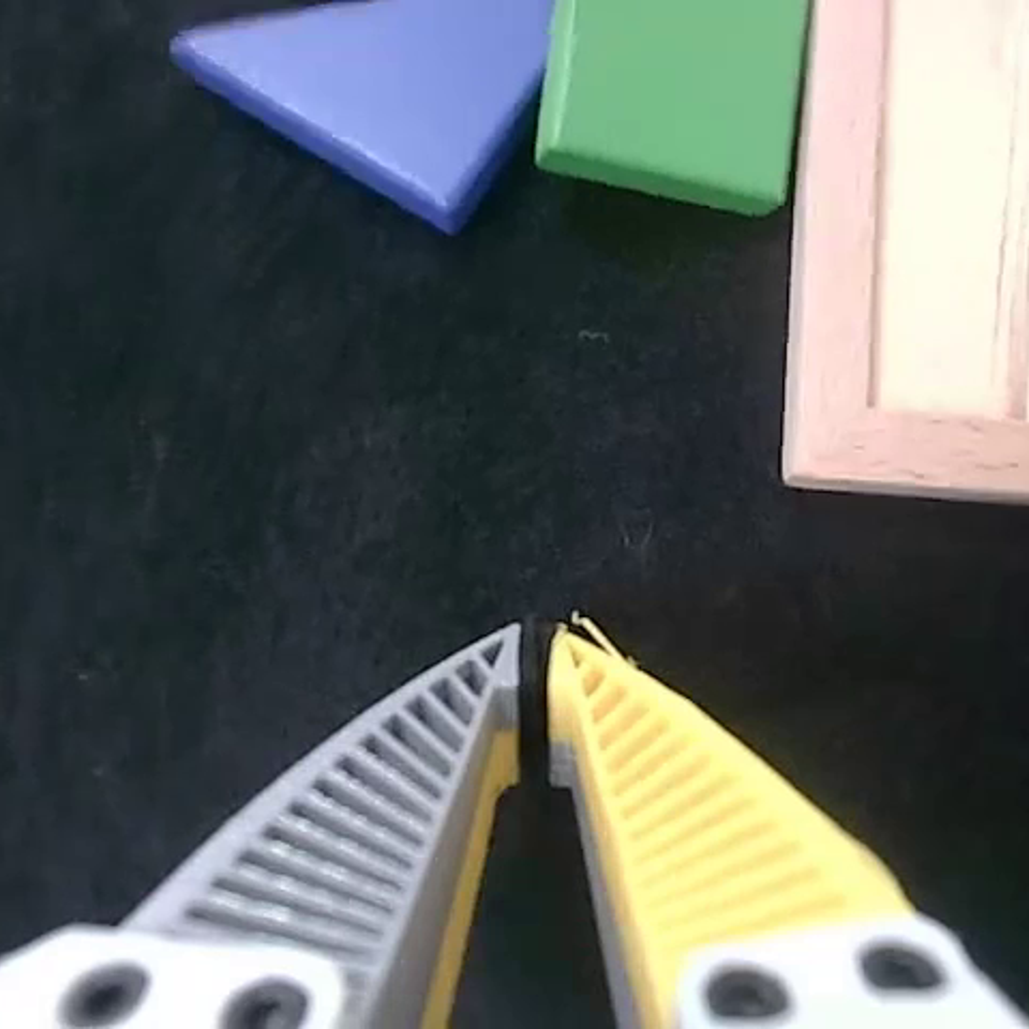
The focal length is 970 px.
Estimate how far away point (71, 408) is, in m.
0.14
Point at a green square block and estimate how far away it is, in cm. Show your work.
Pixel: (672, 95)
Edges: (546, 80), (795, 109)
Size in pixels = sqrt((795 - 546)**2 + (109 - 80)**2) = 251 px
Real size ~ 3.5 cm
Distance from the camera = focal length * real size / size in pixels = 970 * 3.5 / 251 = 13.5 cm
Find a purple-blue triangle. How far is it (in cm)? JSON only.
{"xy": [404, 91], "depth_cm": 13.5}
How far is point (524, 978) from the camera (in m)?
0.13
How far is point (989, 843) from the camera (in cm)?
13.2
